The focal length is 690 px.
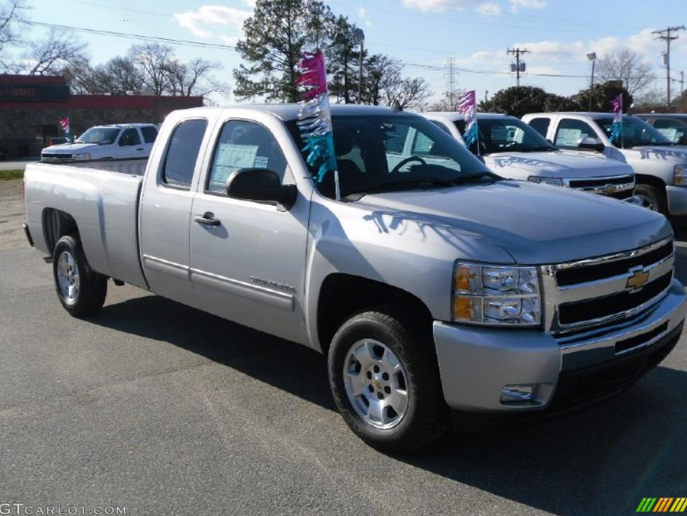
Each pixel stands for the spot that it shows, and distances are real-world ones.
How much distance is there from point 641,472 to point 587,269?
1085 mm

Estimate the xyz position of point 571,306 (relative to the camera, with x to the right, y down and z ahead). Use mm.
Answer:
(1100, 233, 3317)

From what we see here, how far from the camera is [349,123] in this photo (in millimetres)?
4792

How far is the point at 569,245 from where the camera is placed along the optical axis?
3370mm

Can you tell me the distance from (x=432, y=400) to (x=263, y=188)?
154 centimetres

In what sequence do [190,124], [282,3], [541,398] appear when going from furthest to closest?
1. [282,3]
2. [190,124]
3. [541,398]

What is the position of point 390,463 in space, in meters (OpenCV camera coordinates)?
(0.25, 1.10, 3.67)

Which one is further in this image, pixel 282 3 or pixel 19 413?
pixel 282 3

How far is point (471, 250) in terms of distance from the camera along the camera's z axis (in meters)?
3.29

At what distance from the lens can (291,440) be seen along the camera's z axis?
397 centimetres

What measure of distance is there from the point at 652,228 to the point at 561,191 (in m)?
0.73

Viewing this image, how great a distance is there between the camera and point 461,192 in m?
4.24

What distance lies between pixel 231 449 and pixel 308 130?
1.93 metres

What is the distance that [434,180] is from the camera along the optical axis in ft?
14.9

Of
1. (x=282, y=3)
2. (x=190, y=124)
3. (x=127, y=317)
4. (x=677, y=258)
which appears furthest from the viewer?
(x=282, y=3)

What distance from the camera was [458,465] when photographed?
12.0 ft

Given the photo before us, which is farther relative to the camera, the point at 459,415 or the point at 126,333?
the point at 126,333

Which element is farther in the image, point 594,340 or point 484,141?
point 484,141

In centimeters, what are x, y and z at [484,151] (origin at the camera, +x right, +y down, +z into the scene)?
(189, -142, 919)

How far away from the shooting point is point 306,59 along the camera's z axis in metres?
4.34

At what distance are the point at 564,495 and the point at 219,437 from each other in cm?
192

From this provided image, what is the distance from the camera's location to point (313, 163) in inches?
167

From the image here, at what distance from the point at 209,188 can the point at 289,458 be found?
203 cm
